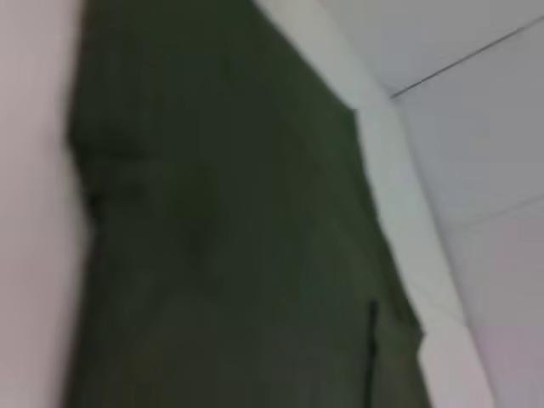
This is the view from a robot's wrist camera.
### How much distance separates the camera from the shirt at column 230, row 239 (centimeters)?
around 40.7 centimeters

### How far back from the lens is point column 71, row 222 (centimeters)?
around 28.5 centimeters

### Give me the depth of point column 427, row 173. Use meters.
around 1.060 meters

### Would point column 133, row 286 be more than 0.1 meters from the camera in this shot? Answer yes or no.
yes

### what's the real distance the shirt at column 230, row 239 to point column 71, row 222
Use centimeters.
around 14.6 centimeters

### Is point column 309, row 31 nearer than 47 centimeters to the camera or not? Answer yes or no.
no

